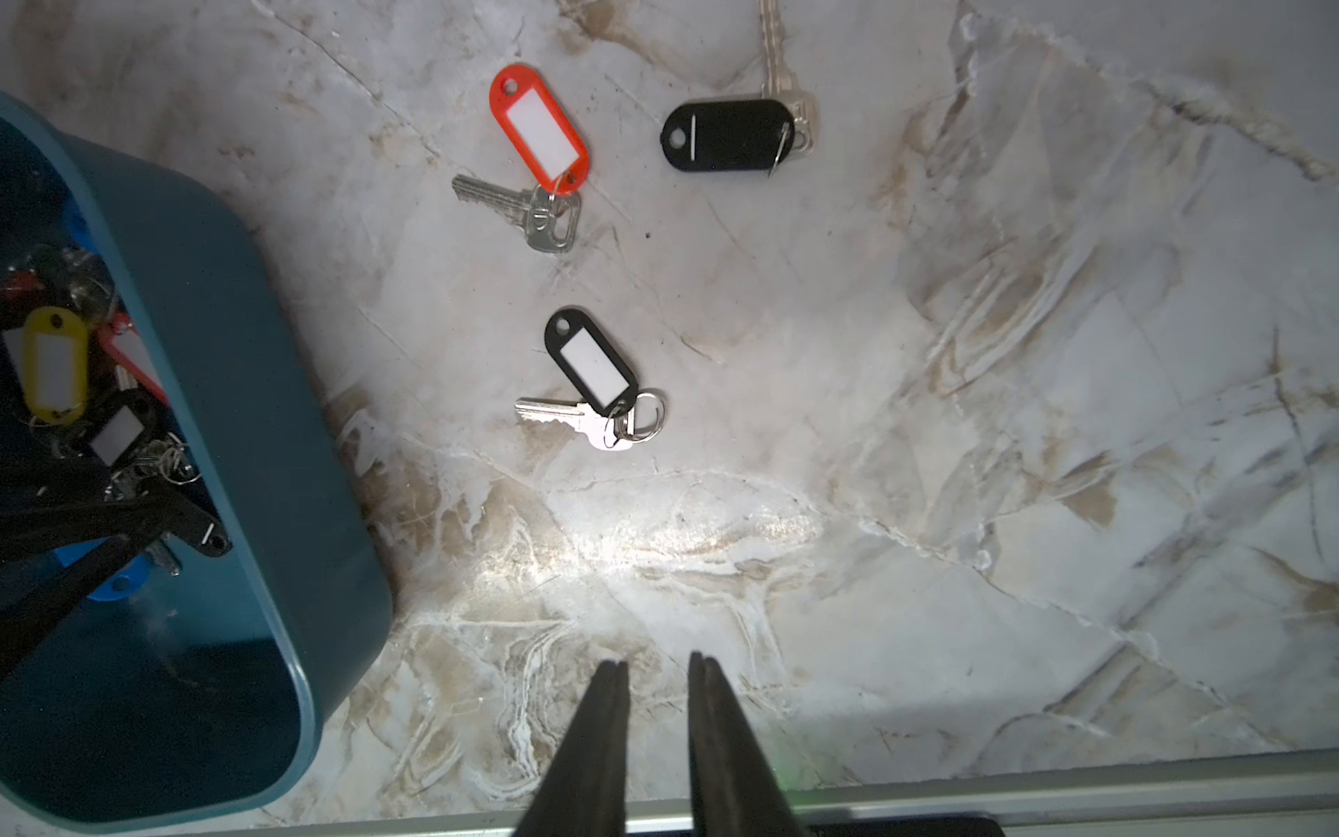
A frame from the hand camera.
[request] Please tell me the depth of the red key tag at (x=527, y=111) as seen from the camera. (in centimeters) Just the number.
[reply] 18.0
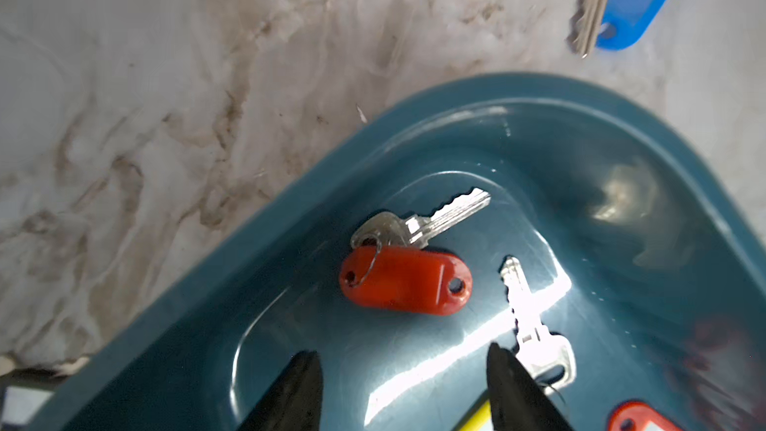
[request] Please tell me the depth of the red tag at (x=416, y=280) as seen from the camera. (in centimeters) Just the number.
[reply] 11.5
